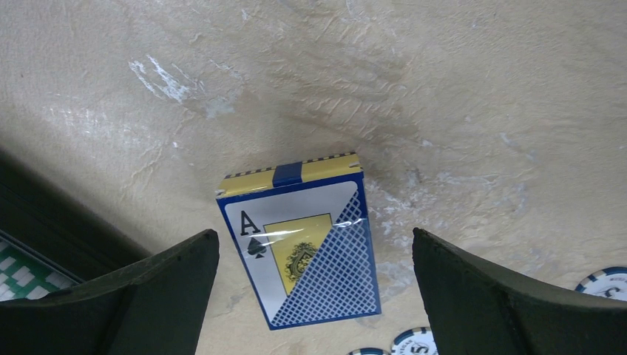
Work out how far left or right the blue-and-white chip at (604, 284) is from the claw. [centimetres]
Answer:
18.0 cm right
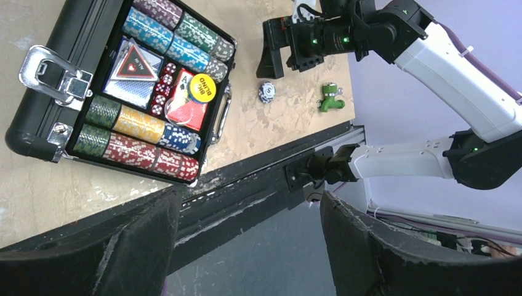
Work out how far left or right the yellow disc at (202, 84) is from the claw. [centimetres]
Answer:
10.2 cm left
